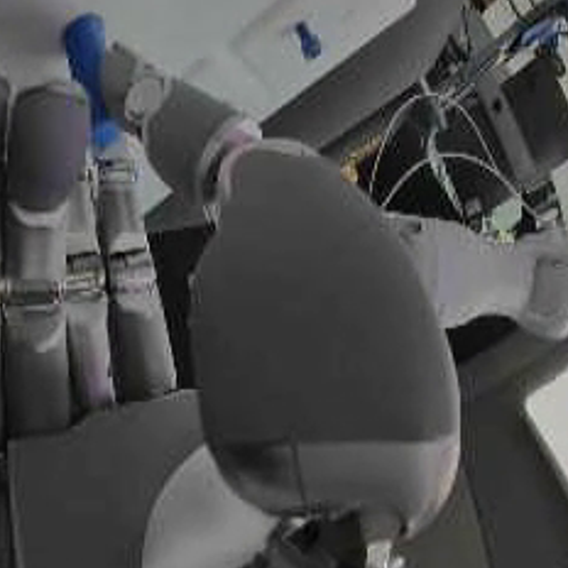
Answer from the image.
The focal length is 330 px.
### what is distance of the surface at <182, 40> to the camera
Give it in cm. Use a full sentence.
As far as I can tell, the surface at <182, 40> is 15.0 cm from the camera.

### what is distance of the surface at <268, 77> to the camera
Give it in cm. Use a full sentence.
As far as I can tell, the surface at <268, 77> is 24.8 cm from the camera.

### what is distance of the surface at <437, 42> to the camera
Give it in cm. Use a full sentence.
As far as I can tell, the surface at <437, 42> is 46.8 cm from the camera.

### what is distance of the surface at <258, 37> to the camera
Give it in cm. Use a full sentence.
As far as I can tell, the surface at <258, 37> is 18.2 cm from the camera.

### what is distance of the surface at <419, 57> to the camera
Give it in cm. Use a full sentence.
As far as I can tell, the surface at <419, 57> is 49.0 cm from the camera.

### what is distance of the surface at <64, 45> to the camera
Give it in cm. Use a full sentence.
As far as I can tell, the surface at <64, 45> is 9.9 cm from the camera.

